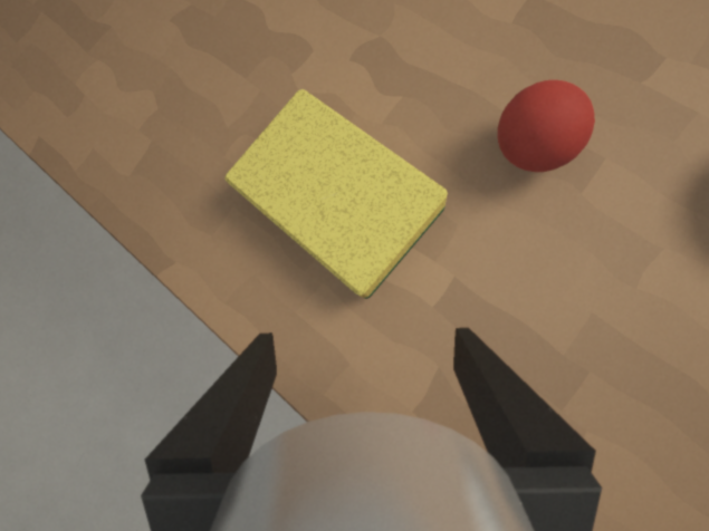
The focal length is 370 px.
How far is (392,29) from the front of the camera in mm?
233

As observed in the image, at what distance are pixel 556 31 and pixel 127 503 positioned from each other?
113.0 centimetres

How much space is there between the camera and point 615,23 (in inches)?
8.14

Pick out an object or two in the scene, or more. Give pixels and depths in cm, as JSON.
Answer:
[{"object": "sponge", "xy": [337, 192], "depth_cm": 19.4}, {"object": "ball", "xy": [546, 125], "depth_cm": 16.3}]

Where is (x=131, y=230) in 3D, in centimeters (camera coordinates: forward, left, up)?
(24.3, 14.8, 2.3)

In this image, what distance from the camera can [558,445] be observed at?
3.04 inches

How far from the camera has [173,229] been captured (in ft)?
0.778

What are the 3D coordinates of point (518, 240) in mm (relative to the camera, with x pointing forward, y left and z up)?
(195, -88, 13)

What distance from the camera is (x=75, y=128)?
268 mm

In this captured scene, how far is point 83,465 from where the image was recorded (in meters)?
0.881

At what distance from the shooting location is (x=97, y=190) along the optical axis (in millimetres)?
254

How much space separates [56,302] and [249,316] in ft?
3.489

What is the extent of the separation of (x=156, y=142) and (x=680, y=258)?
0.316 m

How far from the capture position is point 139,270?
37.39 inches

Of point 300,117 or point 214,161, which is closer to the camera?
point 300,117

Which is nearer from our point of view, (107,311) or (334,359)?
(334,359)

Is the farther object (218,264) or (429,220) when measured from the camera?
(218,264)

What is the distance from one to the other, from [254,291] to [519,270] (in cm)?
15.0
